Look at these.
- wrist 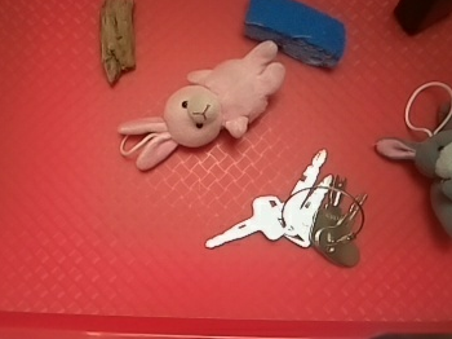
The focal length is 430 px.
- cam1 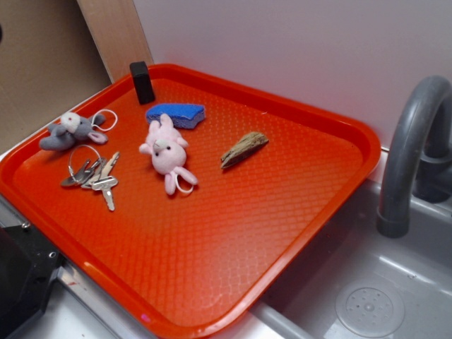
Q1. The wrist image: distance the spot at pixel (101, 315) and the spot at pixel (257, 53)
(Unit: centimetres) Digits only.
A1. 19.4

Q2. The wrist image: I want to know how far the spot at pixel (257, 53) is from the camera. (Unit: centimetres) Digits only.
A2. 27.8

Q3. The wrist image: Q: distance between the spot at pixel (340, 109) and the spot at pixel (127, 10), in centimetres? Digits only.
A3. 16.0

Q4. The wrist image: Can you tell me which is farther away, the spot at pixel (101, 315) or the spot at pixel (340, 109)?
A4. spot at pixel (340, 109)

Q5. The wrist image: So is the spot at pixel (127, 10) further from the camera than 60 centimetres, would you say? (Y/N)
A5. N

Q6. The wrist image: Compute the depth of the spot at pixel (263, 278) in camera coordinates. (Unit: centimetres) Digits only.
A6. 27.4

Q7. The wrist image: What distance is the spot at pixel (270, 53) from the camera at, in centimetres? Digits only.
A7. 28.0

